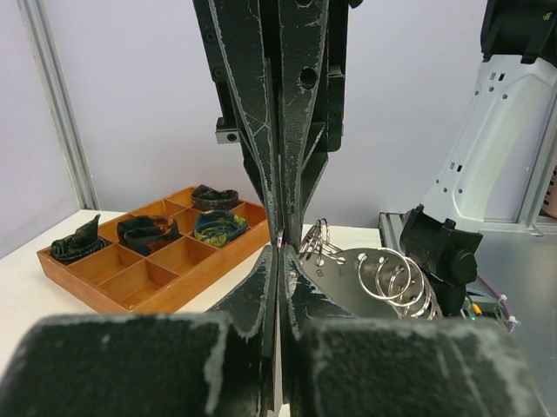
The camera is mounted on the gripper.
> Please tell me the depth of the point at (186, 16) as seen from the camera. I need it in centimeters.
I'd estimate 65.9 centimeters.
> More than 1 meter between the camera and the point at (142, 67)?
No
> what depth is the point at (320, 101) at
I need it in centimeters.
It's about 18.2 centimeters away.
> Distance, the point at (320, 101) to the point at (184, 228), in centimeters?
approx 56.1 centimeters
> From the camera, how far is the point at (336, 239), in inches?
It's 26.7 inches away.
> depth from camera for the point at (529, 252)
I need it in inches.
It's roughly 24.5 inches from the lens.
